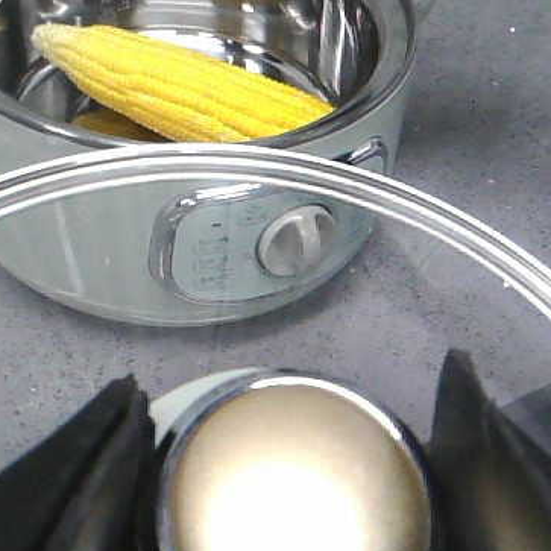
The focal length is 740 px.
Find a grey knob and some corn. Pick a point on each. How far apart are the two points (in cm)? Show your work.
Grey knob: pixel (296, 242), depth ≈ 34.3 cm
Corn: pixel (192, 97), depth ≈ 39.4 cm
Offset in the image plane ≈ 9.6 cm
Depth offset = 39.4 - 34.3 = 5.1 cm
Distance = √(offset in the image plane² + depth offset²) = √(9.6² + 5.1²) = 10.9 cm
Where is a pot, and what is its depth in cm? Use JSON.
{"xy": [316, 14], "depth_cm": 45.0}
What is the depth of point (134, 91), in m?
0.402
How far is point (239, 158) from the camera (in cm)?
19.0
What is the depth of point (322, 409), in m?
0.106
